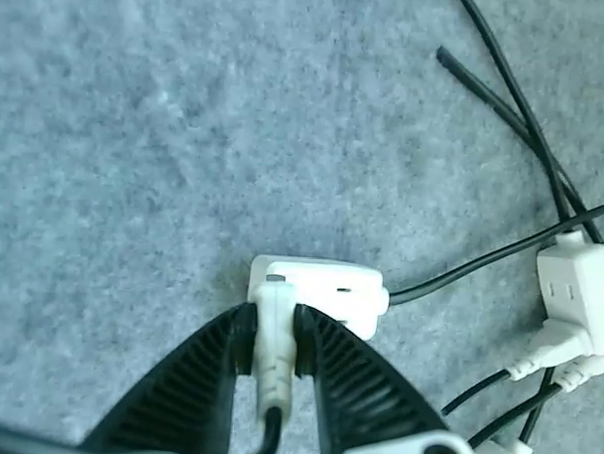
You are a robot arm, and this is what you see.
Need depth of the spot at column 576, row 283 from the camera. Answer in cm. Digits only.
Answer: 20.6
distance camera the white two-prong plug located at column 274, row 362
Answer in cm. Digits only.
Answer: 11.3
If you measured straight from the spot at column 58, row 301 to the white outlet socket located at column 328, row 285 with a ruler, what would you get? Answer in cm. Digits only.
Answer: 9.2
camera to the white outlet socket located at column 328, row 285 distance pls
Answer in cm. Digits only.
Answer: 16.5
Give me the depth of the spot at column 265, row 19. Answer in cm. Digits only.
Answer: 16.3
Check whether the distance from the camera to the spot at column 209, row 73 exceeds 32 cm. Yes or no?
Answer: no
